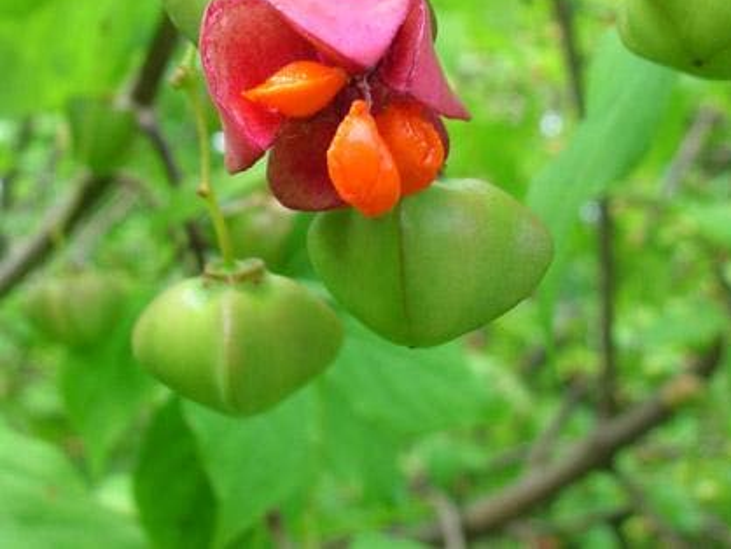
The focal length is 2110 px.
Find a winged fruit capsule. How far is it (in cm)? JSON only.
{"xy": [331, 93], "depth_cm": 11.3}
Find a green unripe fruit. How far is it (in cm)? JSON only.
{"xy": [432, 261], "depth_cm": 11.8}
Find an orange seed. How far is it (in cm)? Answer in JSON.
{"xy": [362, 163], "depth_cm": 11.1}
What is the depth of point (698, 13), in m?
0.122
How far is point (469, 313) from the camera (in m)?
0.119
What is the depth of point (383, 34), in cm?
10.9
